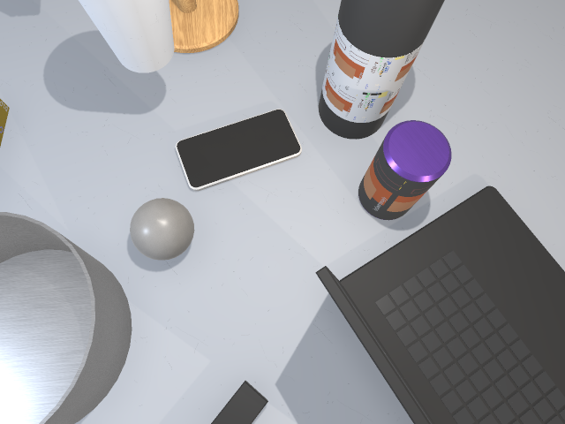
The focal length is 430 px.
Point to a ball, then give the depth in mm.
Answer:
(161, 229), 430 mm

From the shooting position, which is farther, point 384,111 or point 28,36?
point 28,36

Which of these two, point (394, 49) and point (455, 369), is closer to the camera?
point (394, 49)

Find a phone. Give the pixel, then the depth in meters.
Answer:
[237,149], 0.526 meters

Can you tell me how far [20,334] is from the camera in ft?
1.47

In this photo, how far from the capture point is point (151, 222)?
1.411 ft

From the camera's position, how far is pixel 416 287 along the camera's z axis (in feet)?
1.56

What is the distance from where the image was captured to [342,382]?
0.45m

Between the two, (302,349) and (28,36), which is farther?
(28,36)

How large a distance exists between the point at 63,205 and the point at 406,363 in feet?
1.39

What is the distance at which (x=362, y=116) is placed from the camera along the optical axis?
1.626 ft

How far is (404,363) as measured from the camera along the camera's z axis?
44.8cm

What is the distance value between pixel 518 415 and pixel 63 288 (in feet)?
1.62

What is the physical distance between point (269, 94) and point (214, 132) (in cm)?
9.2

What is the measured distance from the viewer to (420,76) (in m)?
0.58

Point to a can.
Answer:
[403, 169]

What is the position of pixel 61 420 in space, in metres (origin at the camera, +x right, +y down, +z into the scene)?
(-0.185, 0.175, 0.360)

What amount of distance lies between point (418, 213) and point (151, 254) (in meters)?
0.31

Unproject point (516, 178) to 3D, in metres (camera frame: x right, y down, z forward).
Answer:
(0.294, -0.041, 0.539)

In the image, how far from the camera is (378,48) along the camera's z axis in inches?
15.37
